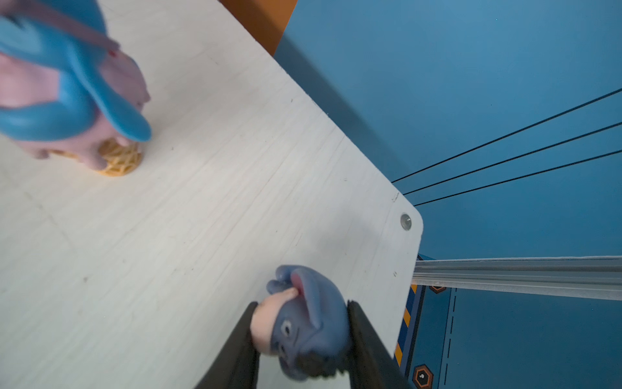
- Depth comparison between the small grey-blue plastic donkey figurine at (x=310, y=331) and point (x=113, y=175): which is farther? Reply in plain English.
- Of the two, the small grey-blue plastic donkey figurine at (x=310, y=331) and point (x=113, y=175), the farther is point (x=113, y=175).
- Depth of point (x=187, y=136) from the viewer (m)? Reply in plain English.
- Looking through the camera, point (x=187, y=136) is about 0.115 metres away.
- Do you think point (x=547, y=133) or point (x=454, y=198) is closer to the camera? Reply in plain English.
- Of point (x=547, y=133) and point (x=454, y=198), nearest the camera position is point (x=547, y=133).
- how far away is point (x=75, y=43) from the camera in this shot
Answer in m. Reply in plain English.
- The distance between the lens and point (x=75, y=43) is 0.046 metres.
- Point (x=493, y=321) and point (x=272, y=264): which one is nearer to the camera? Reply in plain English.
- The nearer to the camera, of point (x=493, y=321) and point (x=272, y=264), is point (x=272, y=264).
